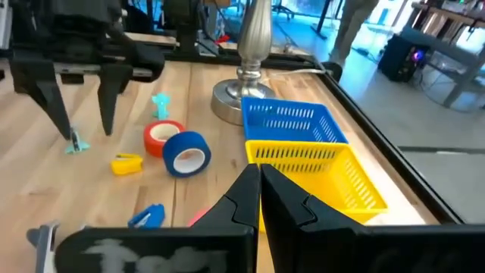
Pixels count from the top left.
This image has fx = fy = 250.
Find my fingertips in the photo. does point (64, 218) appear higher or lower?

lower

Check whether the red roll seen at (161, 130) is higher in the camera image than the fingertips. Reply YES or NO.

YES

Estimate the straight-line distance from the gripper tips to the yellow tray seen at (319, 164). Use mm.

276 mm

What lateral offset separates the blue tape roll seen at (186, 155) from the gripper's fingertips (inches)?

left 3.3 in

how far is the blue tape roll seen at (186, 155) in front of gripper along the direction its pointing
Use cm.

20.4 cm

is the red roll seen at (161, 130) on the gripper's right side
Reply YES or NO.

NO

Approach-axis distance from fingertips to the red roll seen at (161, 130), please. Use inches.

10.4 in

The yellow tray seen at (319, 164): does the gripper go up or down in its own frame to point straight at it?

down

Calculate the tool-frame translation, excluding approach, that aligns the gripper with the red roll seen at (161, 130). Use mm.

left 135 mm and down 69 mm

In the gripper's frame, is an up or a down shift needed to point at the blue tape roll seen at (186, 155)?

down

